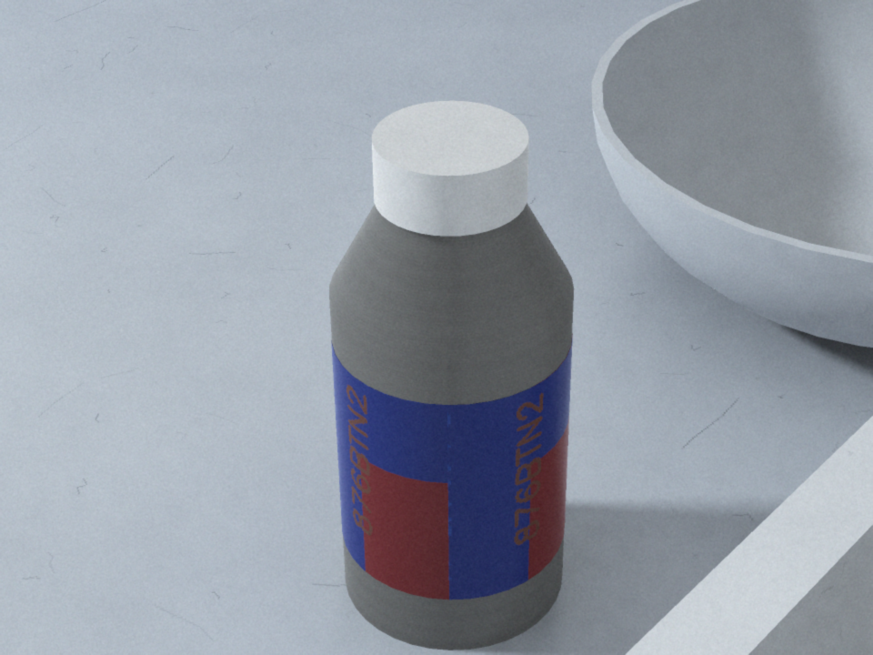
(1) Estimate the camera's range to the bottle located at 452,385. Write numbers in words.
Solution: thirty-three centimetres
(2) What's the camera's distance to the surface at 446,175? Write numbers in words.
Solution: thirty-one centimetres
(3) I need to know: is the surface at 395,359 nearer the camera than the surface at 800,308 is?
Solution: yes
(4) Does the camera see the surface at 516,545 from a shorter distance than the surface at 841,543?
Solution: no
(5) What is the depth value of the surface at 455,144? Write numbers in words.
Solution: thirty-two centimetres
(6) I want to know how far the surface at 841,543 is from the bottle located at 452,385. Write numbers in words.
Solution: twelve centimetres
